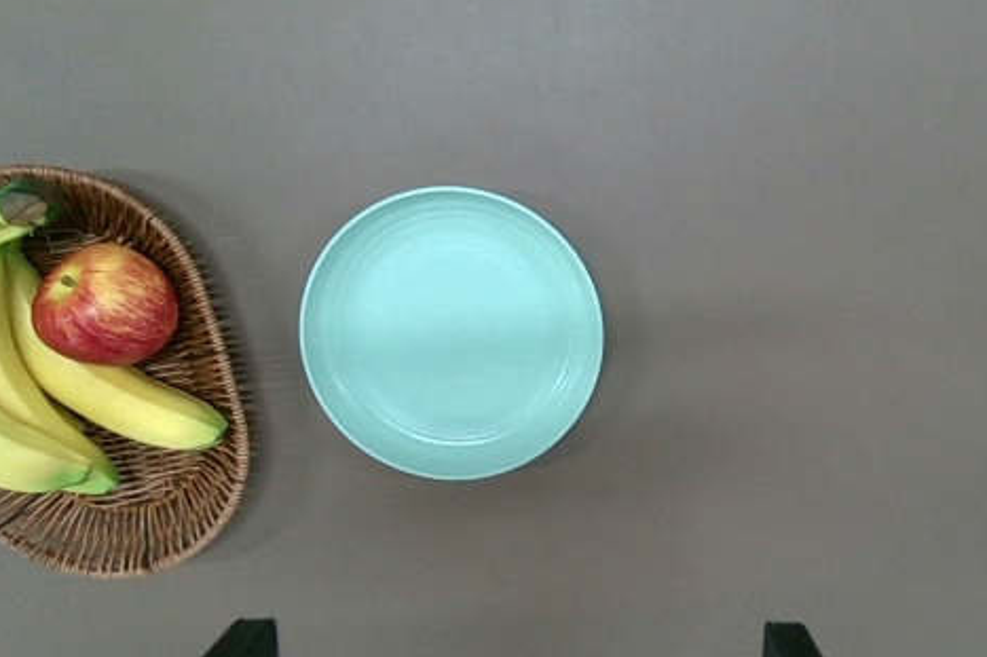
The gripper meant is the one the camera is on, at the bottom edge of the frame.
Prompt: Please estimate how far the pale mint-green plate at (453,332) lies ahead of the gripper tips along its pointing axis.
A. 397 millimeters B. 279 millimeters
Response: A.

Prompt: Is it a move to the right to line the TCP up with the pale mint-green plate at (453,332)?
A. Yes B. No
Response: B.

